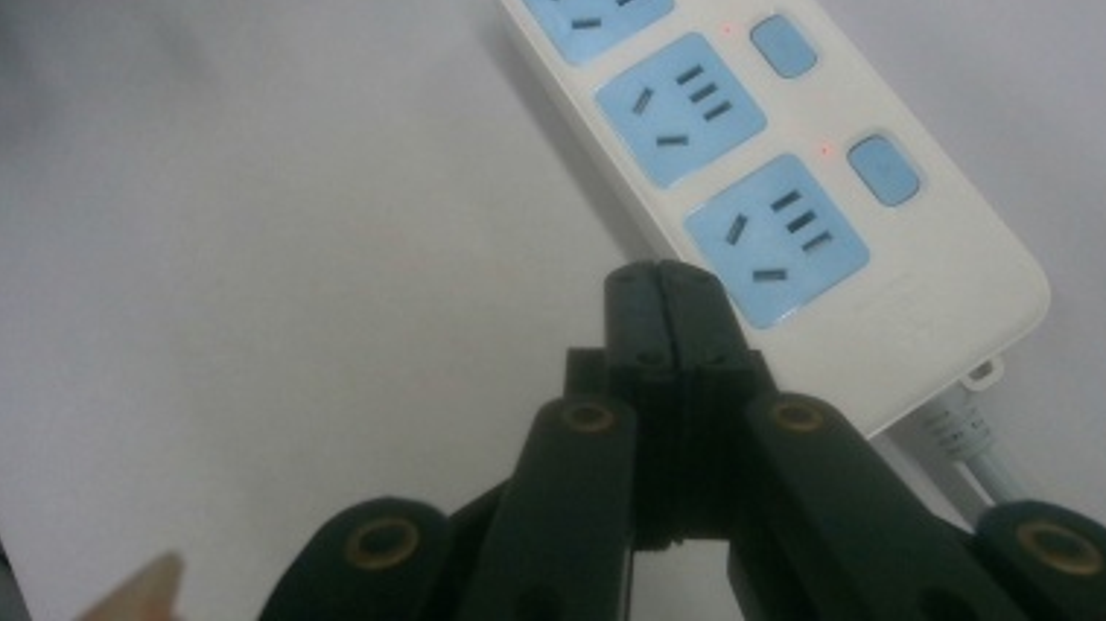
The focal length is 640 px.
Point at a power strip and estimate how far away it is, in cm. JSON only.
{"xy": [783, 176], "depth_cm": 15.8}
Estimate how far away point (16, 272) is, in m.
0.200
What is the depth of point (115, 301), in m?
0.195
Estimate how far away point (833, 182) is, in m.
0.157
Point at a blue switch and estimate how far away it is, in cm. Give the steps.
Location: (876, 161)
Endpoints: (863, 140), (906, 199)
Span in the image = sqrt((906 - 863)^2 + (199 - 140)^2) = 73 px
Real span ≈ 1.8 cm
Depth = focal length * real span / span in the image = 640 * 1.8 / 73 = 15.8 cm
